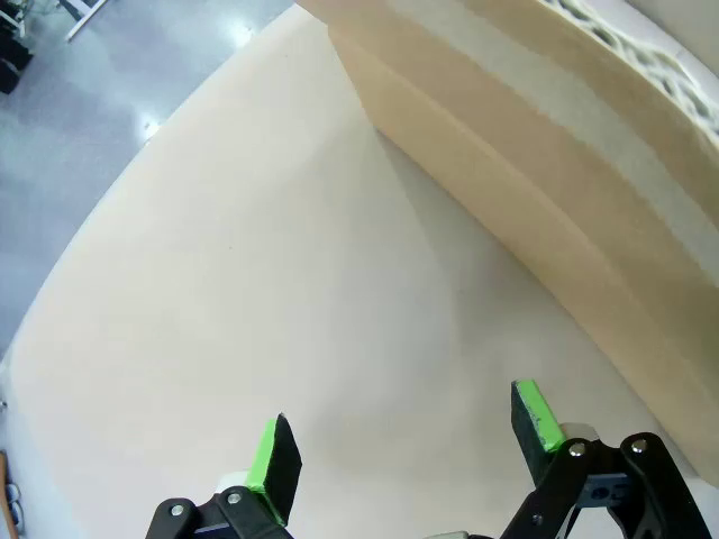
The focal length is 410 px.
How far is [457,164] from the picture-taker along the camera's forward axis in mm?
190

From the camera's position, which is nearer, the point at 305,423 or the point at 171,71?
the point at 305,423

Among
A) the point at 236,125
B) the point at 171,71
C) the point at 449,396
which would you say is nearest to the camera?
the point at 449,396

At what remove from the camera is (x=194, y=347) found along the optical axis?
26.9 cm

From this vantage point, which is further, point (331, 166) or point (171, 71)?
point (171, 71)

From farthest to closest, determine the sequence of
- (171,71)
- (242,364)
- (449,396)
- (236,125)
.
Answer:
(171,71)
(236,125)
(242,364)
(449,396)

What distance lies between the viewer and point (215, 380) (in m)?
0.263

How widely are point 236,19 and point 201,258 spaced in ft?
5.093

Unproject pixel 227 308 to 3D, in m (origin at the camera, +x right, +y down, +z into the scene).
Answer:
(-0.088, 0.023, 0.268)

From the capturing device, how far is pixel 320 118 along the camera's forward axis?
272 mm

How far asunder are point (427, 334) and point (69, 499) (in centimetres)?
37.8

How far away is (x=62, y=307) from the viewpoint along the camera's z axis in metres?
0.310

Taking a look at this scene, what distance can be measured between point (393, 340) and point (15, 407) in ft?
1.378

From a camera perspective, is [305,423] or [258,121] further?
[258,121]

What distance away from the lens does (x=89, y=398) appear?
0.288 meters

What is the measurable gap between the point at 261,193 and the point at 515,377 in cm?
20.4

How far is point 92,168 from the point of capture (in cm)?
142.0

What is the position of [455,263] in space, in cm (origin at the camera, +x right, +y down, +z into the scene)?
(5.9, -0.7, 23.9)

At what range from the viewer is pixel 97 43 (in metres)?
1.592

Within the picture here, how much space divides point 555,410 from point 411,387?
8.9cm

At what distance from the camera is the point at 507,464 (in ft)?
0.704

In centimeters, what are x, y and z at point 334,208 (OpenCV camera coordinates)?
(-1.5, -4.3, 26.0)

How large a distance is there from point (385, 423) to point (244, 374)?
3.86 inches
